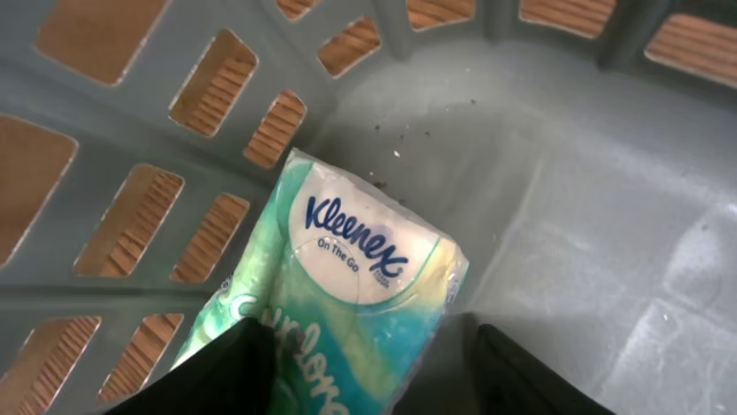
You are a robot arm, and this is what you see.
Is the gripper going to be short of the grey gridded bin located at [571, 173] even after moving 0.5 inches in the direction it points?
Yes
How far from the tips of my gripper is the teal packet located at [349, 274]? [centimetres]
About 2.7 centimetres from the teal packet located at [349, 274].
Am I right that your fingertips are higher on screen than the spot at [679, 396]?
Yes.
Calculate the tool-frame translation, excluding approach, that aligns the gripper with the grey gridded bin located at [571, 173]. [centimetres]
The alignment correction needed for the grey gridded bin located at [571, 173] in gripper coordinates is 5.5 centimetres to the right and 3.7 centimetres up.
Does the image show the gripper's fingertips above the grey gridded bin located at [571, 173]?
No.
